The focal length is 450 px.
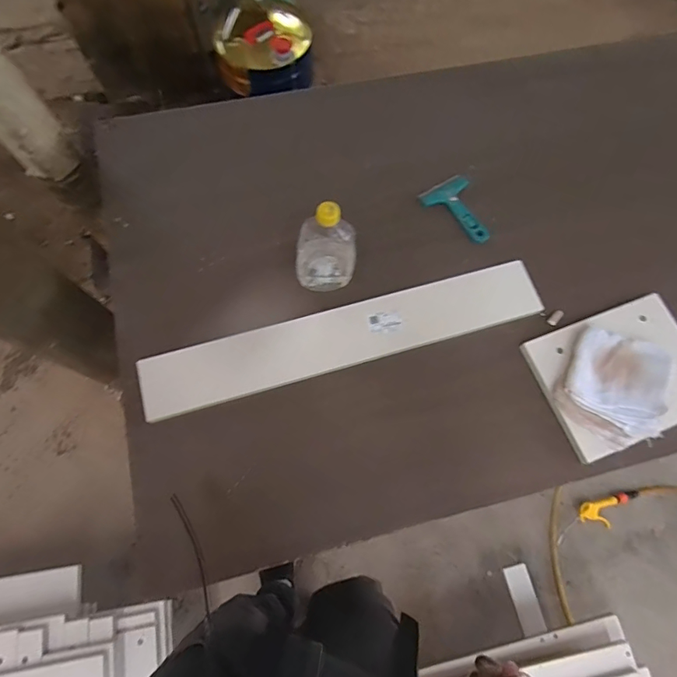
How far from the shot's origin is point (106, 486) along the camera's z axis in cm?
123.0

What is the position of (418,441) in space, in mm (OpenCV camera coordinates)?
(124, 160, 696)

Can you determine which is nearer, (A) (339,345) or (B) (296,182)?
(A) (339,345)

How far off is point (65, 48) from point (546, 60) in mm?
1704

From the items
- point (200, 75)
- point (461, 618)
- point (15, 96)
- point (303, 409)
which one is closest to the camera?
point (303, 409)

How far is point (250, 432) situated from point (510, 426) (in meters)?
0.402

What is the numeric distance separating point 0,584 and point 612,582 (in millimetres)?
1488

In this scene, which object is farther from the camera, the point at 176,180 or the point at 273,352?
the point at 176,180

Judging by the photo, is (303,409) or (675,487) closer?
(303,409)

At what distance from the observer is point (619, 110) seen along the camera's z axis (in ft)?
2.885

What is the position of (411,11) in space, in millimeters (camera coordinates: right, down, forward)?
(291, -1309, 1791)

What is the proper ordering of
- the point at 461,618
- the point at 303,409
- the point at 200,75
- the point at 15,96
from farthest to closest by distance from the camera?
the point at 200,75
the point at 461,618
the point at 15,96
the point at 303,409

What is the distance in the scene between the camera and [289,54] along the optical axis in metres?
1.164

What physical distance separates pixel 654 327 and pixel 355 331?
1.638 ft

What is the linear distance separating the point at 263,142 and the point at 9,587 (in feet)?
3.536

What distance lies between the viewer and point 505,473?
26.92 inches

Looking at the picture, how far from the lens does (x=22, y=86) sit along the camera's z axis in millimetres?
774

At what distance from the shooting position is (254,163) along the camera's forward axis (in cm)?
85.0

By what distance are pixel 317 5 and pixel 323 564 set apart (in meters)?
1.862

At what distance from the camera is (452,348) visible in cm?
72.9

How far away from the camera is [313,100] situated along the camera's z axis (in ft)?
2.940

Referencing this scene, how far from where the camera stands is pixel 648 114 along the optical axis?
0.865 metres

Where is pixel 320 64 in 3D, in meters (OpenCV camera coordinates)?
(-0.067, -1.042, 1.705)
